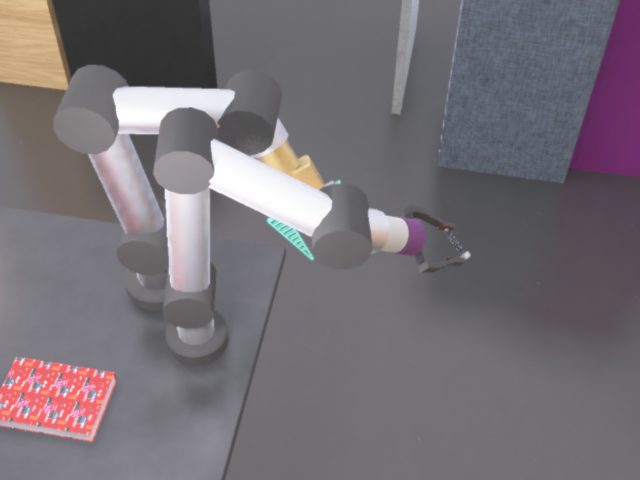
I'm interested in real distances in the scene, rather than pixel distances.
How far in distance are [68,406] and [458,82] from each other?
72.37 inches

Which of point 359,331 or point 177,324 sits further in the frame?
point 359,331

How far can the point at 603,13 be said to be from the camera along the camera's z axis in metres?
2.67

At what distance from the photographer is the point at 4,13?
328.9 cm

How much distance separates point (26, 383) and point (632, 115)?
2251 millimetres

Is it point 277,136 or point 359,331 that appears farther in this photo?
point 359,331

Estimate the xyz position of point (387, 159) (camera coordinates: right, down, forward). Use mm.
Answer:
(252, -300, 3282)

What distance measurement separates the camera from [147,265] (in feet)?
5.53

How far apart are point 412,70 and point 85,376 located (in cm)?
235.7

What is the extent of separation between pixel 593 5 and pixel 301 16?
1551 millimetres

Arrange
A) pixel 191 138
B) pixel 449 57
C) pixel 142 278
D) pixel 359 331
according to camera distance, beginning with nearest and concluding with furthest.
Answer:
pixel 191 138 < pixel 142 278 < pixel 359 331 < pixel 449 57

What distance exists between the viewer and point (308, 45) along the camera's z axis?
12.278ft

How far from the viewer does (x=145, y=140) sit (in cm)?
333.5

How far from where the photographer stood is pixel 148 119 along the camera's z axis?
146.9 cm

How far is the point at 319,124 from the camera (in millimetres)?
3407

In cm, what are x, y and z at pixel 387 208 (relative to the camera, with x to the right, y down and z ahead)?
(23.9, -11.2, 311.5)

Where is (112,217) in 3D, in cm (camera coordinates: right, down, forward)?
(-72.4, -7.9, 307.1)

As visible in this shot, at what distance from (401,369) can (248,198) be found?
1.45 m

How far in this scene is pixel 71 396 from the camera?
1.62 m

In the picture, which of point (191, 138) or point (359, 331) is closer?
point (191, 138)

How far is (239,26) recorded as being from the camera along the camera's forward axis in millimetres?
3827

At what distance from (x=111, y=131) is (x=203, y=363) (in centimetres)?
50.1

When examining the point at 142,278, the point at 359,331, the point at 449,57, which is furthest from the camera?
the point at 449,57
